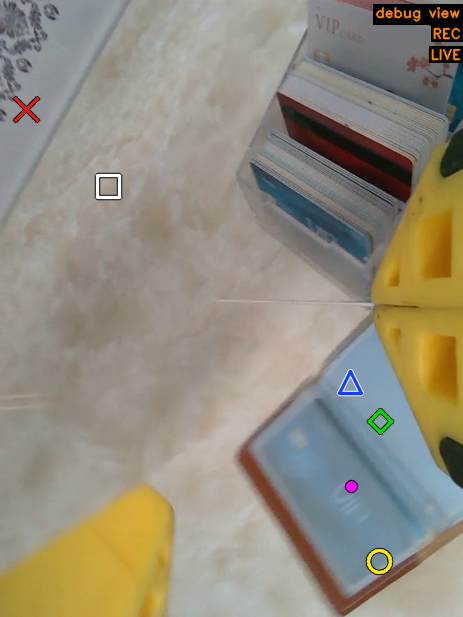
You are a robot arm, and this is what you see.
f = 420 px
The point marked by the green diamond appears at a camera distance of 21.9 cm.
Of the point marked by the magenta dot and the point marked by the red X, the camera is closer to the point marked by the magenta dot.
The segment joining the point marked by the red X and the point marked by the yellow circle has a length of 53.2 cm.
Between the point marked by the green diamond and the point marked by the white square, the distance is 31.8 cm.
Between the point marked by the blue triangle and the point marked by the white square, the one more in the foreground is the point marked by the blue triangle.
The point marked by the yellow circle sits 21.1 cm from the camera.
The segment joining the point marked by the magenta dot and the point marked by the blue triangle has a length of 5.6 cm.
